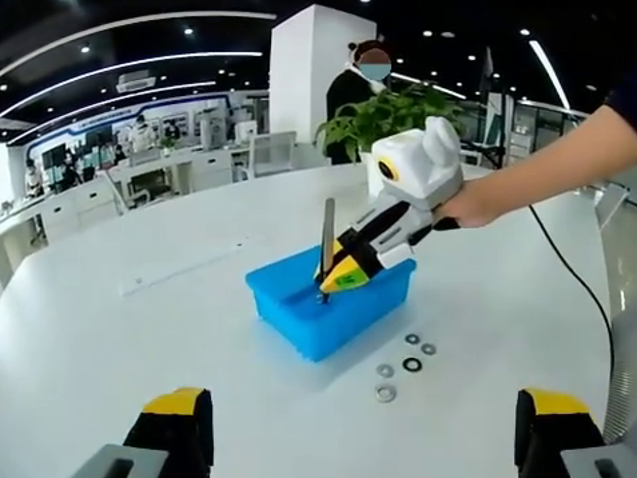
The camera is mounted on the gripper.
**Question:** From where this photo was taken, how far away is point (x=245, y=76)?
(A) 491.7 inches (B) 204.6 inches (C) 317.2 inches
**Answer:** B

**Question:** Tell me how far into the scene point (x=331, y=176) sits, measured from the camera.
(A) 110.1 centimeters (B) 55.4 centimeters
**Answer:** A

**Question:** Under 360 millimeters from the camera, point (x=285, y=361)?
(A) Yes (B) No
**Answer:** A

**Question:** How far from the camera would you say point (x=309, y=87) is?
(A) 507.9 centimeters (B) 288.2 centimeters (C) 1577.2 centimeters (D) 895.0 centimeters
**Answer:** B

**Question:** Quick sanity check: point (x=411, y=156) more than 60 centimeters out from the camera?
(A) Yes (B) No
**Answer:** B

